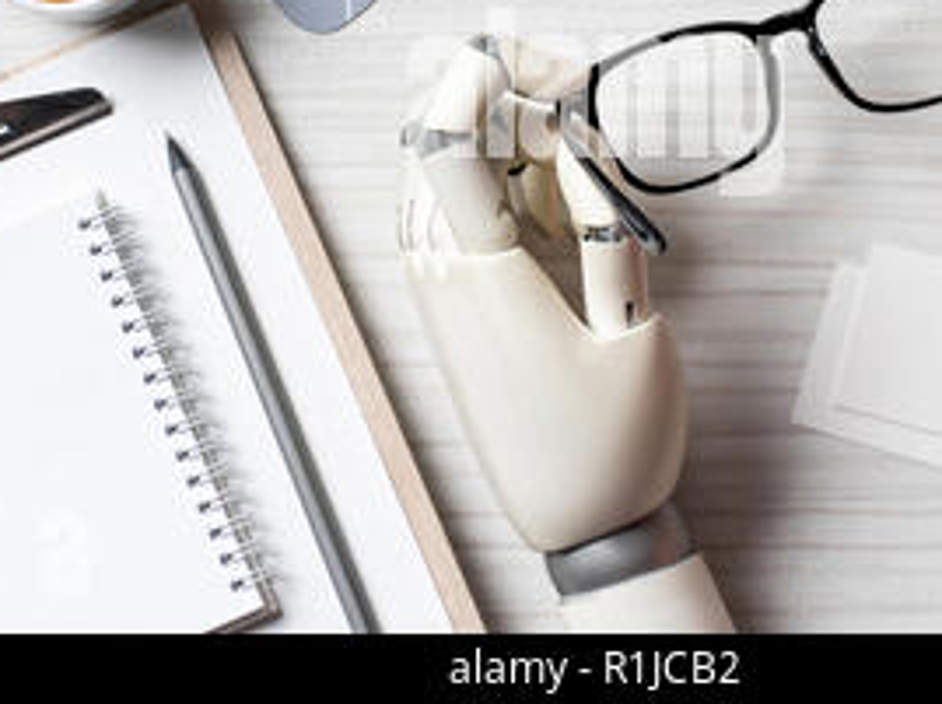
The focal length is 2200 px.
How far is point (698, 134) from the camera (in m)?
0.647
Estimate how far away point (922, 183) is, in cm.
64.5
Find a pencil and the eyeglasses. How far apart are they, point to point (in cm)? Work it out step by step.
Pencil: pixel (267, 387), depth ~ 63.1 cm
Eyeglasses: pixel (740, 75), depth ~ 64.7 cm
Gap in the image plane ~ 16.4 cm
Depth gap = 64.7 - 63.1 = 1.6 cm
Straight-line distance = sqrt(gap in the image plane**2 + depth gap**2) = sqrt(16.4**2 + 1.6**2) = 16.5 cm
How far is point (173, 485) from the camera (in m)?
0.631
